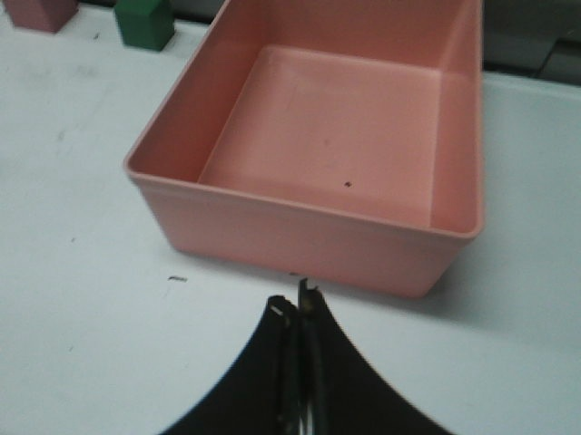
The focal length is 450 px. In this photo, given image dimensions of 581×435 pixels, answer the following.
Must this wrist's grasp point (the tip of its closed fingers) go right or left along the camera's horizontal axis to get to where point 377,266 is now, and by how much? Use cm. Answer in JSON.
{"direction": "right", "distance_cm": 6.2}

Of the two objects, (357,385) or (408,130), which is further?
(408,130)

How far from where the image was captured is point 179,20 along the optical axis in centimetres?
58.9

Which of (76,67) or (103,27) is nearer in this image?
(76,67)

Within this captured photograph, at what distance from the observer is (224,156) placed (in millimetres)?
451

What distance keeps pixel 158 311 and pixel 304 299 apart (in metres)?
0.270

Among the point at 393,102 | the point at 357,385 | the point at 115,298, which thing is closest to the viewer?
the point at 357,385

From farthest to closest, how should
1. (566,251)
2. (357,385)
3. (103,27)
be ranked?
(103,27)
(566,251)
(357,385)

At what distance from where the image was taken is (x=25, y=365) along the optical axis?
0.324 metres

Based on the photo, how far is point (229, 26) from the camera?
1.449ft

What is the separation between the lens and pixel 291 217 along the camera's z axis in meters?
0.297

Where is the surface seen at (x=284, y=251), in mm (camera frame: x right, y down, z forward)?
(-2, 34, 338)

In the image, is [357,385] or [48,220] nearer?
[357,385]

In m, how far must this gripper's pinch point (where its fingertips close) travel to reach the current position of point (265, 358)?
0.036

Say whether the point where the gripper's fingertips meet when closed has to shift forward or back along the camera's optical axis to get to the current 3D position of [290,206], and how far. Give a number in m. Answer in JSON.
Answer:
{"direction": "forward", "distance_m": 0.170}

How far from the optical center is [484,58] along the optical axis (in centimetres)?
52.9

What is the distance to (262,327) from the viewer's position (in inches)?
3.68

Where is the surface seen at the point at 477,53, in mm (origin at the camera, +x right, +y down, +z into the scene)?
(159, -129, 379)

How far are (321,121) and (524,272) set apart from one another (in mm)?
240

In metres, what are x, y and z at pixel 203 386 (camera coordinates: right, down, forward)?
(-0.059, 0.126, 0.315)

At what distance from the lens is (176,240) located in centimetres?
36.6

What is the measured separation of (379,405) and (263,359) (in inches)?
0.92

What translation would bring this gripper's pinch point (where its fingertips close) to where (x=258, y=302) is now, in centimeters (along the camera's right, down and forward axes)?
(-2.6, 4.4, 23.9)

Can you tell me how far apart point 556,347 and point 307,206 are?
0.716 feet

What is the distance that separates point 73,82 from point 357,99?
32.4 cm

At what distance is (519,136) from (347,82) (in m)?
0.192

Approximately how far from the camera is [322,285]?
1.191 feet
